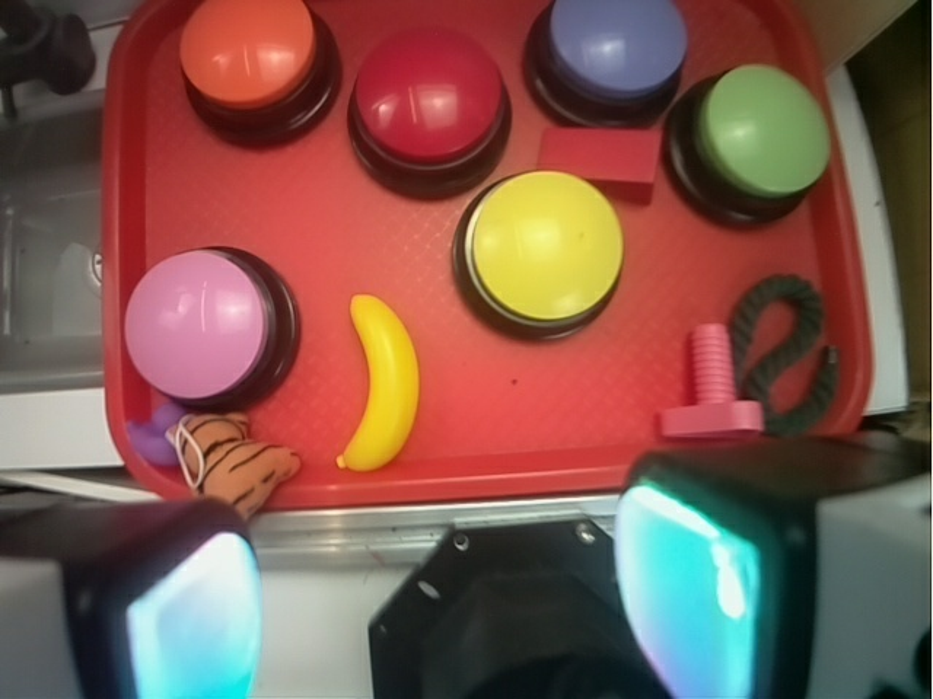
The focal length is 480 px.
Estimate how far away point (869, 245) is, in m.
0.277
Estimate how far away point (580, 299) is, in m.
0.222
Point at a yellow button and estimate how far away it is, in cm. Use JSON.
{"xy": [543, 233], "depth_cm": 22.2}
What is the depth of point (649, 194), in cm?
25.2
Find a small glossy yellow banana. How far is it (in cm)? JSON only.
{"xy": [384, 430], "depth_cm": 23.4}
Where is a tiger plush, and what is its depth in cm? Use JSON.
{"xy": [235, 469], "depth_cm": 21.7}
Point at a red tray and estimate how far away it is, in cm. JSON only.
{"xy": [519, 418], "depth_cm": 25.2}
